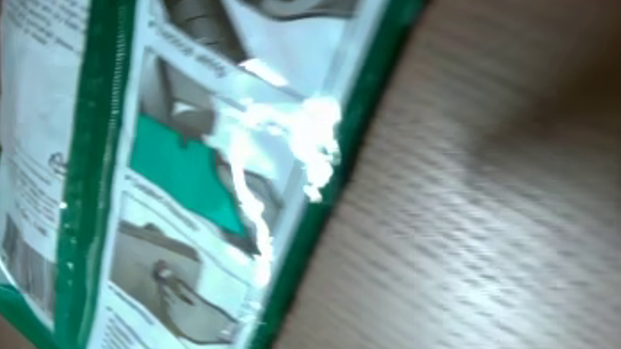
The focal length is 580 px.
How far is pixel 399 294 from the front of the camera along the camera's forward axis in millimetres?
146

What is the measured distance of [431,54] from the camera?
12.5 cm

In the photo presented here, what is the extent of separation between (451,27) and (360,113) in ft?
0.087

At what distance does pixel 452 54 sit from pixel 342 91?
0.081ft

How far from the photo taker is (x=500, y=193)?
124mm

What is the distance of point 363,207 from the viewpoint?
5.73 inches

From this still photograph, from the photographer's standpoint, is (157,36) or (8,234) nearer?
(157,36)

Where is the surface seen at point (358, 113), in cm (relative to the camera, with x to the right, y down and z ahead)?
(1.1, -1.4, 13.2)

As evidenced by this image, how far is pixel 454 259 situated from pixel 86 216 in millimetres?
123

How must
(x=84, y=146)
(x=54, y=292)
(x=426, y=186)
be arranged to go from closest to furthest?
1. (x=426, y=186)
2. (x=84, y=146)
3. (x=54, y=292)

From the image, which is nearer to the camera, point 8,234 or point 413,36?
point 413,36

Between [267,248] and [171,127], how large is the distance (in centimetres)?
4.1

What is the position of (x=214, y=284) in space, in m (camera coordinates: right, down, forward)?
(-0.028, 0.032, 0.167)

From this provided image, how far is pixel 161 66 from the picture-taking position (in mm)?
151

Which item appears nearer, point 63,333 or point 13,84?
point 13,84

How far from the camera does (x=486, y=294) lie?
132 mm

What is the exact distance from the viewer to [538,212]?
0.120 meters

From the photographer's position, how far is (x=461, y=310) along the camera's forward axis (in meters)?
0.137

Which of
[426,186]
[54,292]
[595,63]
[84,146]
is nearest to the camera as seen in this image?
[595,63]

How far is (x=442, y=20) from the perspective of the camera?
0.122 meters

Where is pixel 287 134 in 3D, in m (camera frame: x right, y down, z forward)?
(-0.005, -0.009, 0.138)

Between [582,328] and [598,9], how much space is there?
0.214 feet

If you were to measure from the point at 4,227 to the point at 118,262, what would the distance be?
0.235 feet
